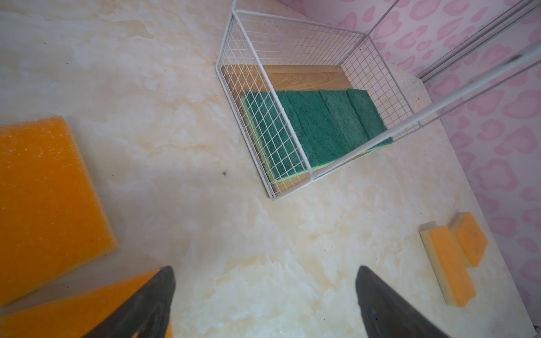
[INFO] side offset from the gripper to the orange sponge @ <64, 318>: 5.3 in left
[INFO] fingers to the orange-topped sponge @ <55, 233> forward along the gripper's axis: 1.8 in
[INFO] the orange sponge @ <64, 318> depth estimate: 5.1 in
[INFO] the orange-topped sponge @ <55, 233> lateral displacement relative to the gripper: 6.0 in left
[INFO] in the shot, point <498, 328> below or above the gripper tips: Below
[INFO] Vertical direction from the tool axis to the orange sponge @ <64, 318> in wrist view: Down
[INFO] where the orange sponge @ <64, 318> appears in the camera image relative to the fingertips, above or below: Below
